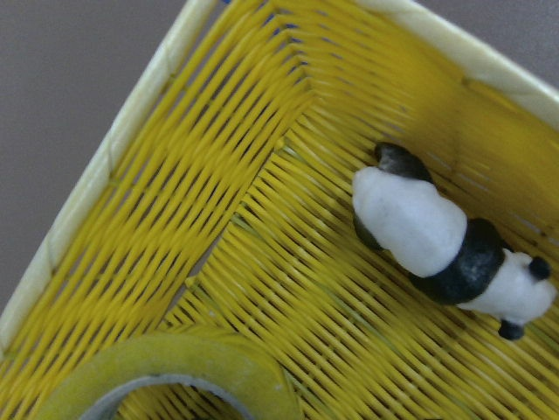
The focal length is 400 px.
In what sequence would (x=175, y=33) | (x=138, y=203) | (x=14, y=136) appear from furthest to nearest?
1. (x=14, y=136)
2. (x=138, y=203)
3. (x=175, y=33)

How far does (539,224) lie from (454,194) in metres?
0.032

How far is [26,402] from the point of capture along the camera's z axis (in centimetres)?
18.3

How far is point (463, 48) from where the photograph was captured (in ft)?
0.378

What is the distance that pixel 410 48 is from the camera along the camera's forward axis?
12.6cm

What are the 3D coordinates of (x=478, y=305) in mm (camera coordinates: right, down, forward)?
(67, 33, 136)

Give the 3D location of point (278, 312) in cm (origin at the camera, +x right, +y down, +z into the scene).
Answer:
(-0.1, 5.0, 19.3)

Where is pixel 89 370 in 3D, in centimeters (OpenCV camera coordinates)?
(-7.2, 6.1, 15.1)

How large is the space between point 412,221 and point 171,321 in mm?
135

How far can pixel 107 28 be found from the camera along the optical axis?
22.3cm

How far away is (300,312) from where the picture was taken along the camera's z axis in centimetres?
19.1

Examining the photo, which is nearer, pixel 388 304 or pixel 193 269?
pixel 388 304

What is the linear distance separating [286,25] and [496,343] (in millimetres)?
154

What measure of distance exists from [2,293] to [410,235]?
0.792 feet

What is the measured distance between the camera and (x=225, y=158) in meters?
0.180

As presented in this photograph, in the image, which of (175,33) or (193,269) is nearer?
(175,33)

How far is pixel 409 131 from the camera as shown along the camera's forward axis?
16.1 cm

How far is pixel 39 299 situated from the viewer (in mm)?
161

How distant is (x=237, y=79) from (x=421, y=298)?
12.2 centimetres

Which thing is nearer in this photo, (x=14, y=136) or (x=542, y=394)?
(x=542, y=394)

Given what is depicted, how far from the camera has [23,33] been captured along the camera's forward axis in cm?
23.8

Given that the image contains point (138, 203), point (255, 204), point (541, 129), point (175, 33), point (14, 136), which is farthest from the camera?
point (14, 136)

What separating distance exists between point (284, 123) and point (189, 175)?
5.0 centimetres
